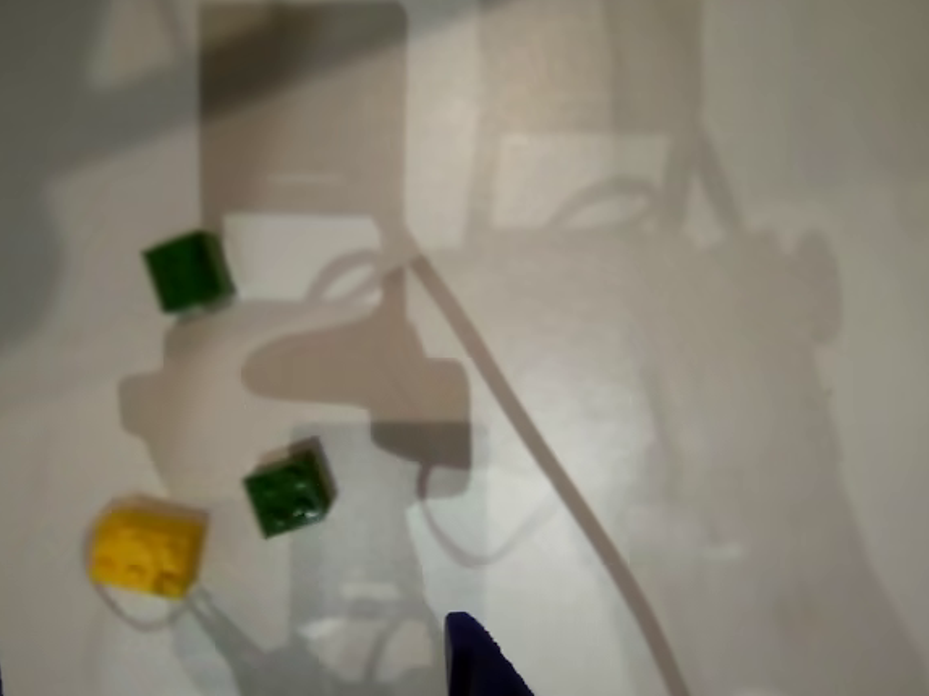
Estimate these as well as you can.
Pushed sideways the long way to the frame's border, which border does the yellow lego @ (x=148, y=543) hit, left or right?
right
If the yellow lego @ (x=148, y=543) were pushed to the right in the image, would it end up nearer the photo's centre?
yes
